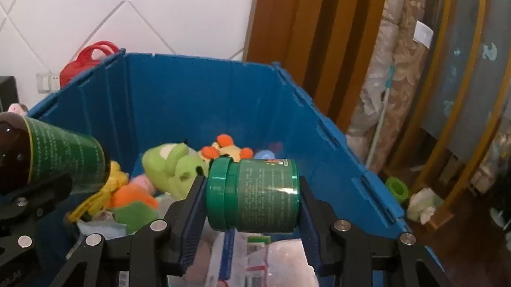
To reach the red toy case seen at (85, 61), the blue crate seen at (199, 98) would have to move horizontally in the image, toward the left.
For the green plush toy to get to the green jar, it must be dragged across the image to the right.
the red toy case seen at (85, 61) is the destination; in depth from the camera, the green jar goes farther
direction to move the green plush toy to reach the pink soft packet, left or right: right
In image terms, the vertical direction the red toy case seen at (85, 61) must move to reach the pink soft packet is down.
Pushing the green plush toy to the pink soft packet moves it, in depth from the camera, closer
